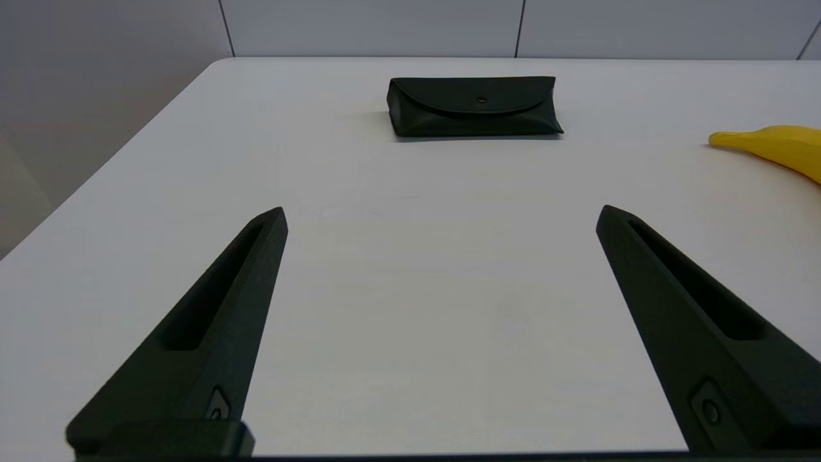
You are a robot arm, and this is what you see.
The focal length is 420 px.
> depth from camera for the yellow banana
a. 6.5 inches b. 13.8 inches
b.
